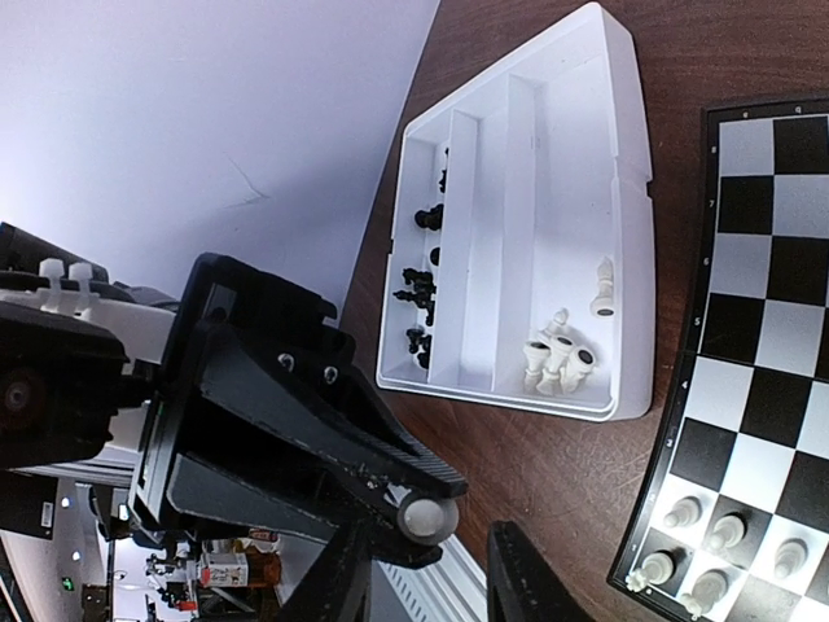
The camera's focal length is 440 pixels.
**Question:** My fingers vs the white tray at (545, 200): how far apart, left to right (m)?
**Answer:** Seen from the wrist camera, the white tray is offset from the fingertips by 0.093m right.

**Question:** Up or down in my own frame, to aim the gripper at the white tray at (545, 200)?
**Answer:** In the tool frame, the vertical direction toward the white tray at (545, 200) is up.

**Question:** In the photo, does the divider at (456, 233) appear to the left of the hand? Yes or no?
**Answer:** no

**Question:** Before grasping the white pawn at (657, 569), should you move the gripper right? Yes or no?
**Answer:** yes

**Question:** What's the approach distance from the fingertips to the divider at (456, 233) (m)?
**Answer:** Counting only the direction the gripper points, the divider at (456, 233) is ahead of the jaw tips by 0.320m.

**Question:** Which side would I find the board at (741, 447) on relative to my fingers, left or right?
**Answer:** The lateral correction needed for the board is to the right.

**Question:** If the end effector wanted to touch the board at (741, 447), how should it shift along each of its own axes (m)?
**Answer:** The fingertips will meet the board at (741, 447) after a gripper-frame move of 0.150m right, 0.039m down and 0.060m forward.

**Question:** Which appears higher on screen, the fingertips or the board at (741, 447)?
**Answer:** The board at (741, 447) is higher in the image.

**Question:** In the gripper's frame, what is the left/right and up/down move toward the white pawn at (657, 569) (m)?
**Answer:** The sideways and vertical offset from the gripper's axis to the white pawn at (657, 569) is 0.119m right and 0.106m down.

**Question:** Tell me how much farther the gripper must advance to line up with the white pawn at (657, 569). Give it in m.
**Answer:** The axial distance from the jaws to the white pawn at (657, 569) is 0.045m.

